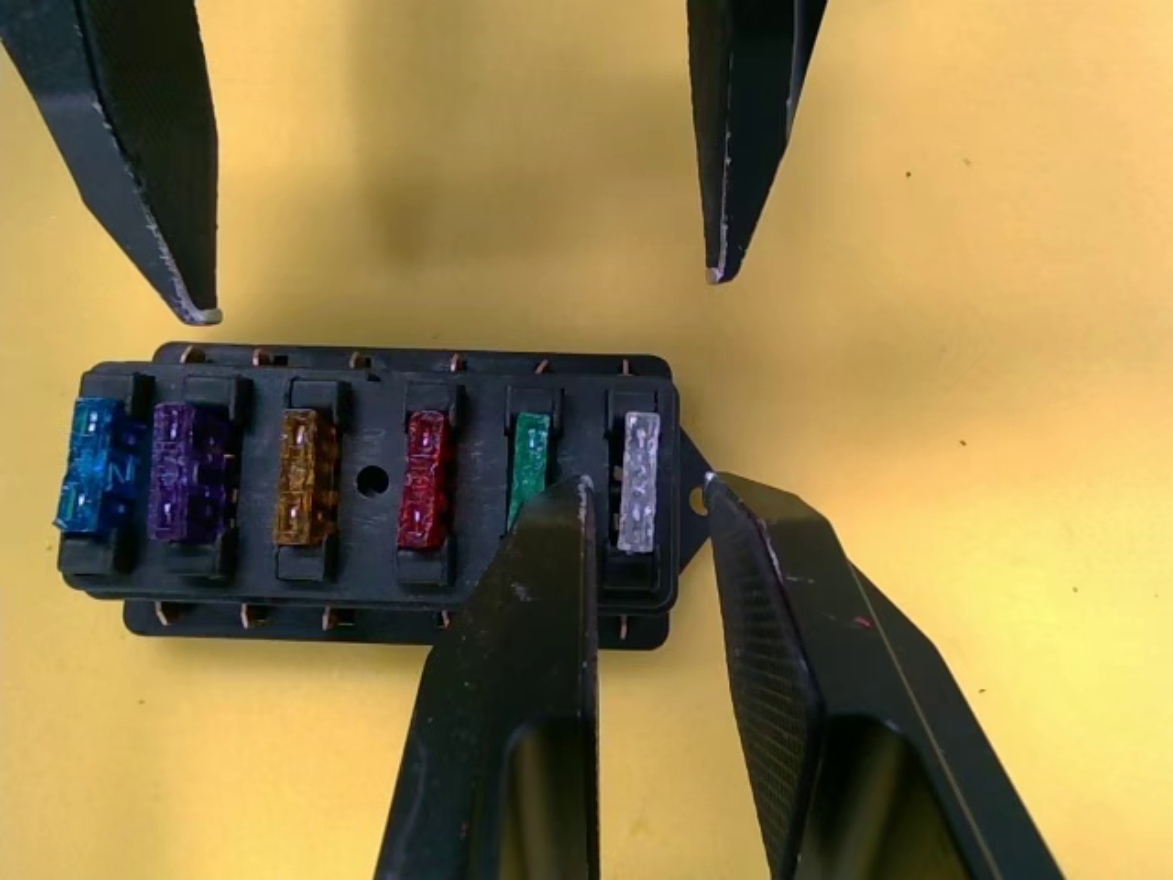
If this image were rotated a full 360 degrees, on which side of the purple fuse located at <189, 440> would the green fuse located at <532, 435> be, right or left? Right
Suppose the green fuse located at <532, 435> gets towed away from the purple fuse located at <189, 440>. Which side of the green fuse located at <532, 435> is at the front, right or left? Right
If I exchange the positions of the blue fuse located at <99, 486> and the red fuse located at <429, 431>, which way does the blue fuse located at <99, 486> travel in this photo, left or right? Right
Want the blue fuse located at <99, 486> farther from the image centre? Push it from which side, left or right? Right
